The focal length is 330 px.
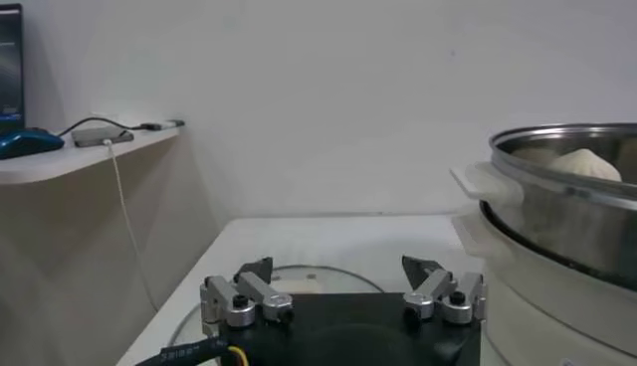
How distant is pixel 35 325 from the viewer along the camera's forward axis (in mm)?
904

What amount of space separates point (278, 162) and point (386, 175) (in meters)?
0.234

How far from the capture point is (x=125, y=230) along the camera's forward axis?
0.783m

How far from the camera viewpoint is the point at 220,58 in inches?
25.58

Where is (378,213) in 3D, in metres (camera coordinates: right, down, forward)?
(0.126, 0.060, 0.722)

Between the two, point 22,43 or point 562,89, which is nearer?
point 562,89

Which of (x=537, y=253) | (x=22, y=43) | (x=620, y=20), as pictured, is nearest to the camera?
(x=537, y=253)

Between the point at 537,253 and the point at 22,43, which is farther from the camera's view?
the point at 22,43

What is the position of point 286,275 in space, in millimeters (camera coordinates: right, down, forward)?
(-56, 141, 513)

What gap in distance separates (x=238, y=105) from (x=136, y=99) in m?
0.223

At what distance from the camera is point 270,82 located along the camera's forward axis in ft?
2.151

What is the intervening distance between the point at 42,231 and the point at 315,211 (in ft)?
2.241

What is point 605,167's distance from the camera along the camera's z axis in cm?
36.9

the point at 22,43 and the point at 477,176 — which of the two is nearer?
the point at 477,176

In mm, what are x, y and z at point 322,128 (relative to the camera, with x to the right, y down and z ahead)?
(3, -118, 675)

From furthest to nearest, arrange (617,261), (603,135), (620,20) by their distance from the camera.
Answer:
1. (620,20)
2. (603,135)
3. (617,261)

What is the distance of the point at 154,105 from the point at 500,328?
72.4 cm

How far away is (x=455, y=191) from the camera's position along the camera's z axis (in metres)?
0.692

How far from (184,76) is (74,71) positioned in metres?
0.244

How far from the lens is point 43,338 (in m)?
0.917

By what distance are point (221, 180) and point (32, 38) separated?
47.9 centimetres

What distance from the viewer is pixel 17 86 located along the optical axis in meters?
0.660

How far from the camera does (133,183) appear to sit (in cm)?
75.0
